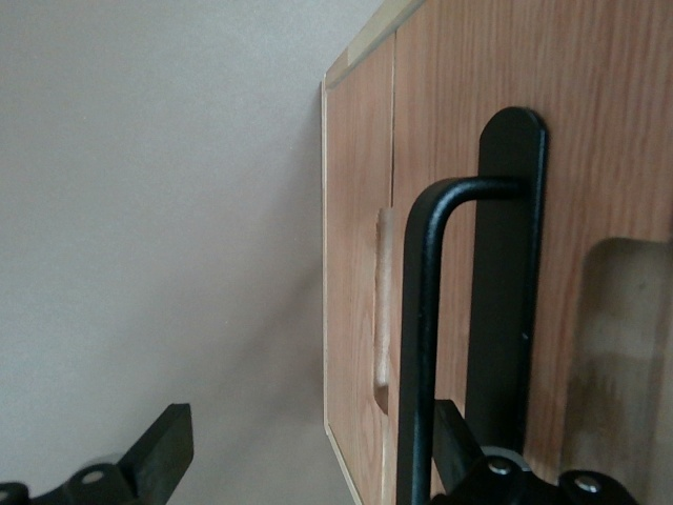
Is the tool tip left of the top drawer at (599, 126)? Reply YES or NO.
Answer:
YES.
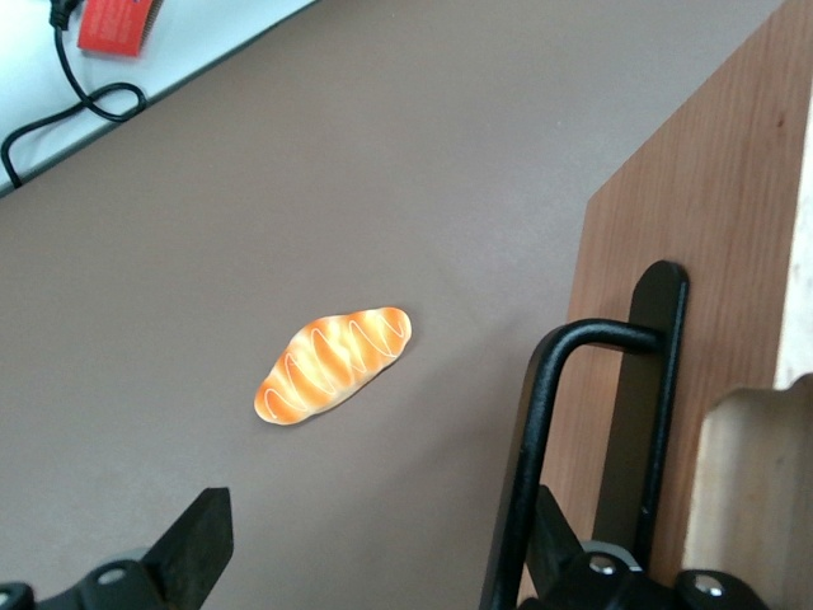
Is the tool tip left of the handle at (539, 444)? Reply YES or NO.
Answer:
YES.
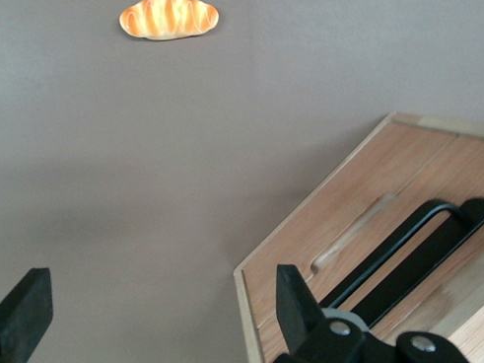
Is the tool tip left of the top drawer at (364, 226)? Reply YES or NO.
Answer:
YES.
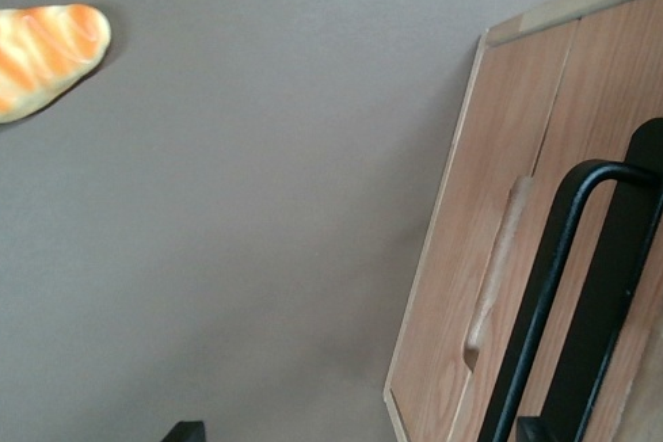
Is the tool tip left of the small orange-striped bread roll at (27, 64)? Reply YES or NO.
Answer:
NO.
